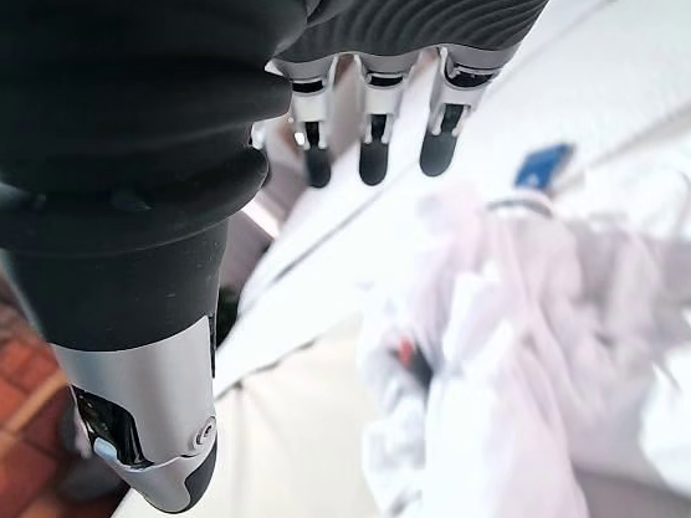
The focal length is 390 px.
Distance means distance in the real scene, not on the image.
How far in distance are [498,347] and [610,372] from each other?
0.216 ft

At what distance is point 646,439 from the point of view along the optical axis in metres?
0.222

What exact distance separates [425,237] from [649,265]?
154 mm

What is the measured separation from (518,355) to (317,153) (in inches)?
7.44

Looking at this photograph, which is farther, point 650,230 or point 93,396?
point 650,230

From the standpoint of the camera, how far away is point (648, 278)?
0.944 ft

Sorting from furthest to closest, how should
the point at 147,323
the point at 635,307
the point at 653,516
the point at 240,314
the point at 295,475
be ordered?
the point at 240,314 → the point at 295,475 → the point at 635,307 → the point at 653,516 → the point at 147,323

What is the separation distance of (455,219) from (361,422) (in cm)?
22.0

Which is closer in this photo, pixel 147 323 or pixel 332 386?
pixel 147 323

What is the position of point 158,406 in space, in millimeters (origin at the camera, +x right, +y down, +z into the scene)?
(-38, 30, 76)

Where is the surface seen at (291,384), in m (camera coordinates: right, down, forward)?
(-0.078, 0.183, 0.556)

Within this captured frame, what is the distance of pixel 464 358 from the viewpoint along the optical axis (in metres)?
0.260

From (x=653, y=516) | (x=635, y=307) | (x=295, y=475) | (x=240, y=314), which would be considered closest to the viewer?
(x=653, y=516)

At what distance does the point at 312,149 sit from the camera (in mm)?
183

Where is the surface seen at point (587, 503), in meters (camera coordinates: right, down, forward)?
(0.133, 0.136, 0.221)

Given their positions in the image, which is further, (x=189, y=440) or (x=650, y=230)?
(x=650, y=230)

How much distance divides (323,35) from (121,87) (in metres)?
0.063

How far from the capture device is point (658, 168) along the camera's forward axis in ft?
1.175

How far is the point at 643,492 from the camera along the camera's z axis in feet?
0.684

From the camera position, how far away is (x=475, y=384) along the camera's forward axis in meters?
0.251

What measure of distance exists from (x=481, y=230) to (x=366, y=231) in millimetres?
452

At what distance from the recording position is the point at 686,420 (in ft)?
0.703

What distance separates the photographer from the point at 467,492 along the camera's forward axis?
215 millimetres
